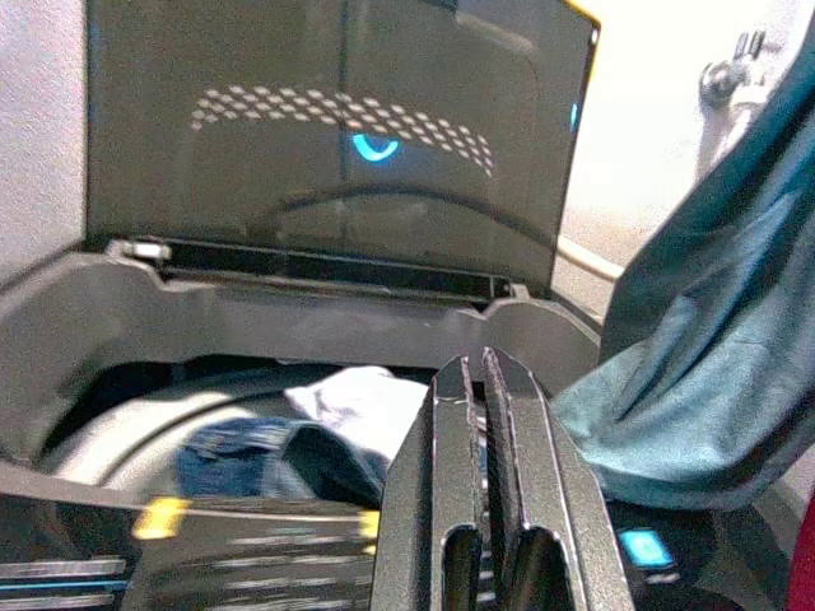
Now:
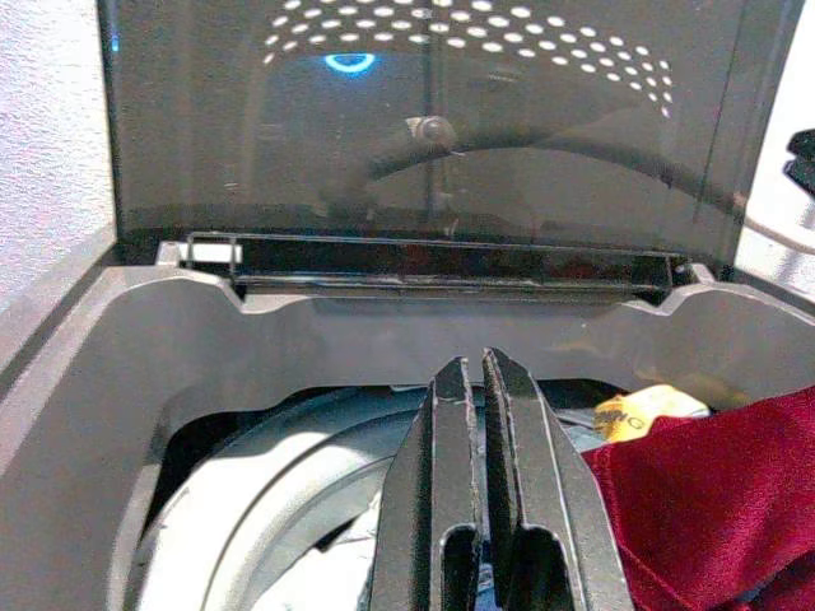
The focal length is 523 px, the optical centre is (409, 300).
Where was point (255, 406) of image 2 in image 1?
[164, 360]
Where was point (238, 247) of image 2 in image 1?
[168, 248]
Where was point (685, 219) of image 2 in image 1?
[513, 253]
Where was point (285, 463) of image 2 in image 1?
[193, 411]
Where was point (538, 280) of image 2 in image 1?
[392, 289]
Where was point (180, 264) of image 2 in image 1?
[122, 254]
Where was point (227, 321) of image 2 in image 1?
[150, 296]
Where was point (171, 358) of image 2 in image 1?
[108, 315]
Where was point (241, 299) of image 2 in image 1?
[163, 282]
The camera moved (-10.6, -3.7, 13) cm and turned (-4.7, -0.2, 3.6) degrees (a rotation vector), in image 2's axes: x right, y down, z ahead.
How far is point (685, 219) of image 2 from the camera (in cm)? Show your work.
In image 1: (513, 253)
Lens distortion: small
Corrected for the turn = (513, 253) rotated by (4.7, 0.2, -3.6) degrees = (512, 203)
Disparity in x = 512 − 685 = -173 px
Pixels from centre = 512 − 409 = 103 px
Depth = (focal length × move right − pixels from centre × move ahead) ÷ disparity = (523 × (-10.6) − 103 × 13) ÷ (-173) = (-5543.8 − 1339) ÷ (-173) = -6882.8 ÷ (-173) = 39.8 cm
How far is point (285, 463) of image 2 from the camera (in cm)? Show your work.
In image 1: (193, 411)
Lens distortion: small
Corrected for the turn = (193, 411) rotated by (4.7, 0.2, -3.6) degrees = (204, 380)
Disparity in y = 380 − 463 = -83 px
Pixels from centre = 380 − 300 = 80 px
Depth = (focal length × move down − pixels from centre × move ahead) ÷ disparity = (523 × (-3.7) − 80 × 13) ÷ (-83) = (-1935.1 − 1040) ÷ (-83) = -2975.1 ÷ (-83) = 35.8 cm
